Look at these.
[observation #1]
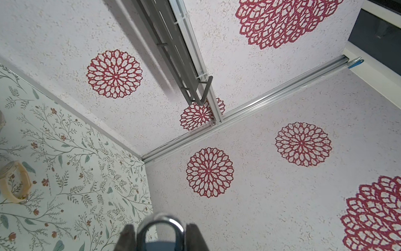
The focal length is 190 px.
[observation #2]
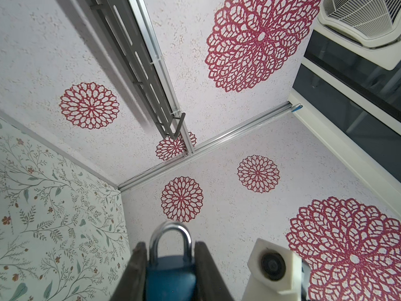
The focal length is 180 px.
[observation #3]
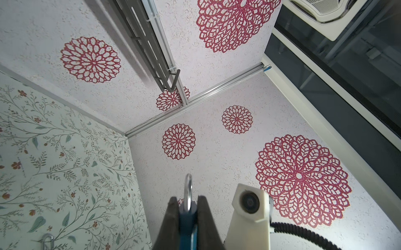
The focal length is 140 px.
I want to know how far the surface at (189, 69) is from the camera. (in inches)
approx. 26.6 in
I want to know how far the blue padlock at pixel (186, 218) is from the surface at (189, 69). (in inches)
approx. 26.3 in
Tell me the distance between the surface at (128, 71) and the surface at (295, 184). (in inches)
approx. 34.3 in
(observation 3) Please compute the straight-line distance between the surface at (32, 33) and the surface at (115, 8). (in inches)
approx. 9.9 in
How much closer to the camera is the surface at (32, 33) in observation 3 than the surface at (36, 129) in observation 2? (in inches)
3.8 in
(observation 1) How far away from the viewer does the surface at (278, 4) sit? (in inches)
approx. 22.7 in
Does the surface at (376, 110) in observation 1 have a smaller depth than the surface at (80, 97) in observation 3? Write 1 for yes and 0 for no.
0
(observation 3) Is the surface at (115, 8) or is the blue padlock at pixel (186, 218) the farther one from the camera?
the surface at (115, 8)
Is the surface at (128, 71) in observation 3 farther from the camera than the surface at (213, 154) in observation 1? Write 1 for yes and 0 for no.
0
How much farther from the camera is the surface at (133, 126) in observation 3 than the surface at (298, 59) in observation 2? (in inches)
6.0 in
